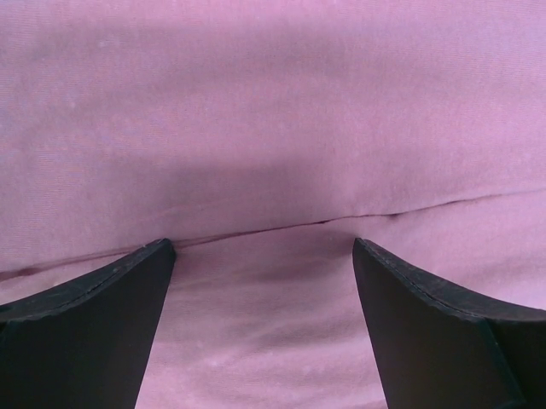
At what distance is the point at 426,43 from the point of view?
13.8 centimetres

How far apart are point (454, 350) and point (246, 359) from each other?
128 mm

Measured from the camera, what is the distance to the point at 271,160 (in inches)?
5.74

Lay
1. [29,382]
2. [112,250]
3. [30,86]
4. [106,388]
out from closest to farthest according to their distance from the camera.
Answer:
[29,382] < [106,388] < [30,86] < [112,250]

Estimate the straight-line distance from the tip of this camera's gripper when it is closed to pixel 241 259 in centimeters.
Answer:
1.5

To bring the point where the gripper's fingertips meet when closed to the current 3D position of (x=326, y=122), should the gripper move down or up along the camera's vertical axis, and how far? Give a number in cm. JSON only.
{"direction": "up", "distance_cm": 5.4}

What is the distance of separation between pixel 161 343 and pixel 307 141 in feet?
0.401

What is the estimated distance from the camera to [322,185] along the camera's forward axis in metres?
0.151

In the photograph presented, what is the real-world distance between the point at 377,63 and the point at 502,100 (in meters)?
0.061

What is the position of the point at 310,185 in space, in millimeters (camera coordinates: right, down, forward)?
(16, -11, 150)

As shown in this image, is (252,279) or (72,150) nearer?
(72,150)

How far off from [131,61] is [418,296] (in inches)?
5.12

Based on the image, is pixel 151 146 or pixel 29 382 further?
pixel 151 146

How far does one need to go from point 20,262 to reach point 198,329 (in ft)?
0.281

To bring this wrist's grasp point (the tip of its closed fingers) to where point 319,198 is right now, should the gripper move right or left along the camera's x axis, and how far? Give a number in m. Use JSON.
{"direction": "right", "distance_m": 0.026}

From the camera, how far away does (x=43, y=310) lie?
7.3cm

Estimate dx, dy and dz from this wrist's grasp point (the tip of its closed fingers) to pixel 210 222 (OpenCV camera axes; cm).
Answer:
(-2.4, -1.0, 0.1)

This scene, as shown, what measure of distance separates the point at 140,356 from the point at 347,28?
14.6cm

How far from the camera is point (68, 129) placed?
0.134 meters

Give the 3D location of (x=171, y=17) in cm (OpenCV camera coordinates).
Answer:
(-4.0, -7.3, 12.6)

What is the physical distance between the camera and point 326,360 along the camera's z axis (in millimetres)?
179

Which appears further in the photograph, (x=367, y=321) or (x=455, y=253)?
(x=455, y=253)

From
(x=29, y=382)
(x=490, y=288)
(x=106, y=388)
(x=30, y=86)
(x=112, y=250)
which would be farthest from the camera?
(x=490, y=288)

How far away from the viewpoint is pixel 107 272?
102 mm

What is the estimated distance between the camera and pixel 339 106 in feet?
0.465

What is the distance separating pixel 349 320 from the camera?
17.3 cm

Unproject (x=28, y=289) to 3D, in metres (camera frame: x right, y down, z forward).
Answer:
(-0.111, 0.036, 0.149)
